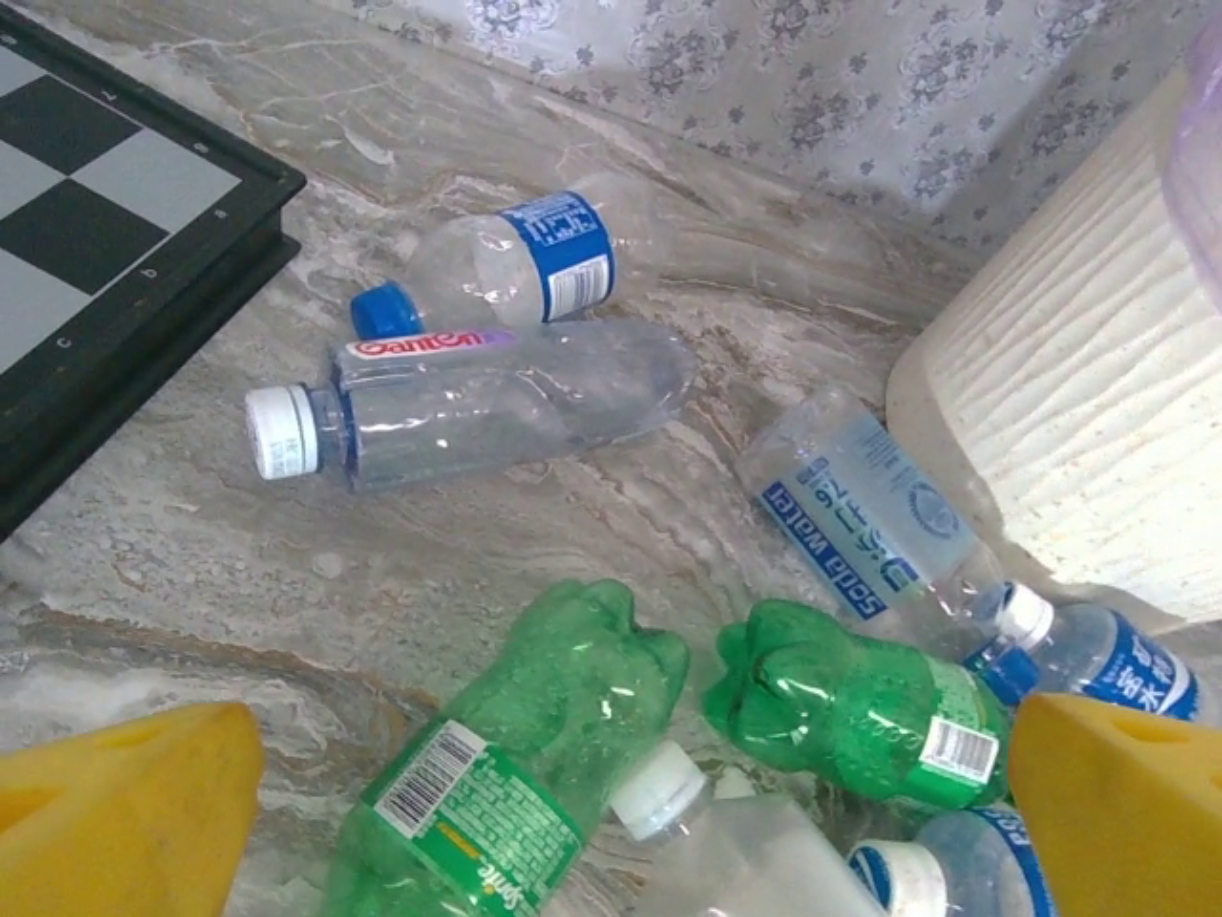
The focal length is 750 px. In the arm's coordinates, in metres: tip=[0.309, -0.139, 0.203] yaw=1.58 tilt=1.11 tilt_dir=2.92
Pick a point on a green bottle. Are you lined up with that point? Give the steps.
Green bottle: pixel (472, 826)
Going straight down, the gripper lands at: (419, 865)
Offset right in the image ≈ 0.011 m
Offset up in the image ≈ 0.009 m
Image right, in the arm's axes = (cos(yaw), sin(yaw)) = (cos(1.58), sin(1.58)) = (-0.009, 1.000)
Image up, in the arm's axes = (-sin(yaw), cos(yaw)) = (-1.000, -0.009)
Move = offset right × image right + offset up × image up = 0.011 × (-0.009, 1.000) + 0.009 × (-1.000, -0.009) = (-0.009, 0.011) m
Goal = tip + move = (0.309, -0.139) + (-0.009, 0.011) = (0.300, -0.128) m
Length of the move = √((-0.009)² + 0.011²) = 0.014 m
Lined up (within 0.02 m)? 0.014 < 0.02, so yes
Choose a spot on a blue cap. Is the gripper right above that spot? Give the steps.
Blue cap: pixel (384, 310)
Going straight down, the gripper lands at: (419, 865)
Offset right in the image ≈ -0.042 m
Offset up in the image ≈ 0.196 m
Image right, in the arm's axes = (cos(yaw), sin(yaw)) = (cos(1.58), sin(1.58)) = (-0.009, 1.000)
Image up, in the arm's axes = (-sin(yaw), cos(yaw)) = (-1.000, -0.009)
Move = offset right × image right + offset up × image up = -0.042 × (-0.009, 1.000) + 0.196 × (-1.000, -0.009) = (-0.196, -0.044) m
Goal = tip + move = (0.309, -0.139) + (-0.196, -0.044) = (0.113, -0.183) m
Length of the move = √((-0.196)² + (-0.044)²) = 0.201 m
Lined up (within 0.02 m)? 0.201 ≥ 0.02, so no
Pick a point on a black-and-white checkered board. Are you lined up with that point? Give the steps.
Black-and-white checkered board: pixel (100, 190)
Going straight down, the gripper lands at: (419, 865)
Offset right in the image ≈ -0.148 m
Offset up in the image ≈ 0.210 m
Image right, in the arm's axes = (cos(yaw), sin(yaw)) = (cos(1.58), sin(1.58)) = (-0.009, 1.000)
Image up, in the arm's axes = (-sin(yaw), cos(yaw)) = (-1.000, -0.009)
Move = offset right × image right + offset up × image up = -0.148 × (-0.009, 1.000) + 0.210 × (-1.000, -0.009) = (-0.209, -0.150) m
Goal = tip + move = (0.309, -0.139) + (-0.209, -0.150) = (0.100, -0.289) m
Length of the move = √((-0.209)² + (-0.150)²) = 0.257 m
Lined up (within 0.02 m)? 0.257 ≥ 0.02, so no
